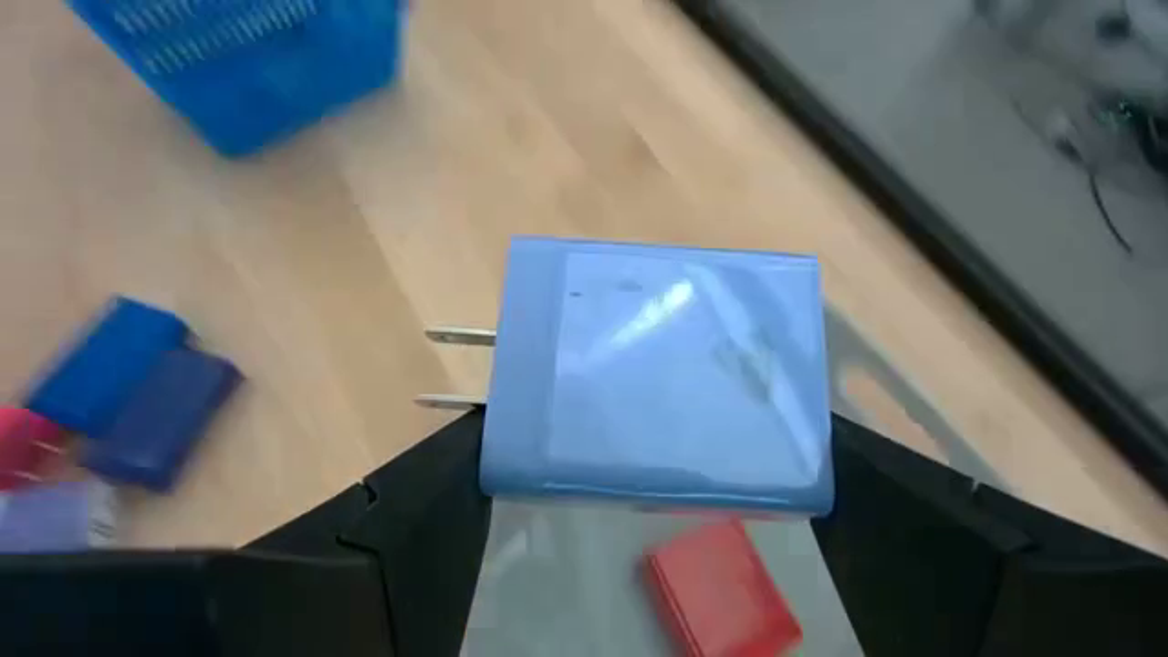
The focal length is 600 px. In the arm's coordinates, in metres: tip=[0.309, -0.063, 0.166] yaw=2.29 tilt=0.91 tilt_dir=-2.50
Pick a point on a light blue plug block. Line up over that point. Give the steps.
Light blue plug block: pixel (659, 398)
Spot straight below the gripper: (644, 432)
Offset right in the picture ≈ -0.001 m
Offset up in the picture ≈ -0.001 m
Picture right, in the arm's axes = (cos(yaw), sin(yaw)) = (cos(2.29), sin(2.29)) = (-0.659, 0.752)
Picture up, in the arm's axes = (-sin(yaw), cos(yaw)) = (-0.752, -0.659)
Move = offset right × picture right + offset up × picture up = -0.001 × (-0.659, 0.752) + (-0.001) × (-0.752, -0.659) = (0.001, 0.000) m
Goal = tip + move = (0.309, -0.063) + (0.001, 0.000) = (0.310, -0.063) m
Distance to move = √(0.001² + 0.000²) = 0.001 m
Lined up before moving (within 0.02 m)? 0.001 < 0.02, so yes
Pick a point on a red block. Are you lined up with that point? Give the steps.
Red block: pixel (727, 617)
Spot straight below the gripper: (644, 432)
Offset right in the picture ≈ 0.058 m
Offset up in the picture ≈ -0.016 m
Picture right, in the arm's axes = (cos(yaw), sin(yaw)) = (cos(2.29), sin(2.29)) = (-0.659, 0.752)
Picture up, in the arm's axes = (-sin(yaw), cos(yaw)) = (-0.752, -0.659)
Move = offset right × picture right + offset up × picture up = 0.058 × (-0.659, 0.752) + (-0.016) × (-0.752, -0.659) = (-0.026, 0.054) m
Goal = tip + move = (0.309, -0.063) + (-0.026, 0.054) = (0.283, -0.009) m
Distance to move = √((-0.026)² + 0.054²) = 0.060 m
Lined up (within 0.02 m)? 0.060 ≥ 0.02, so no
